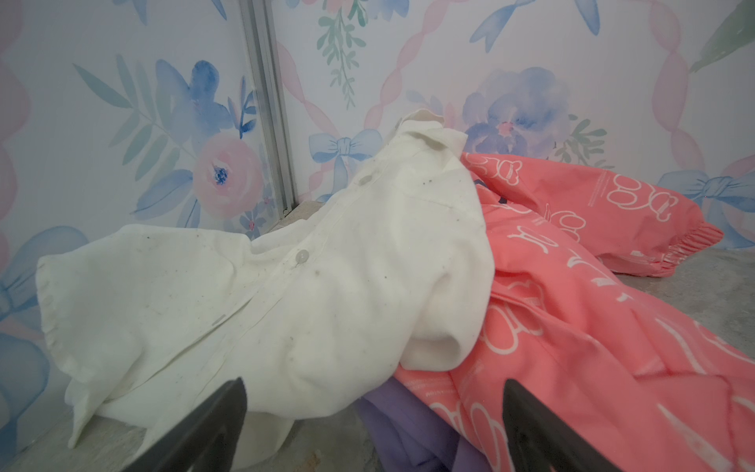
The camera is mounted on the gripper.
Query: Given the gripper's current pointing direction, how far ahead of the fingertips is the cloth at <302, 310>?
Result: 6.3 centimetres from the fingertips.
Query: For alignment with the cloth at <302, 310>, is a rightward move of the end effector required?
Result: no
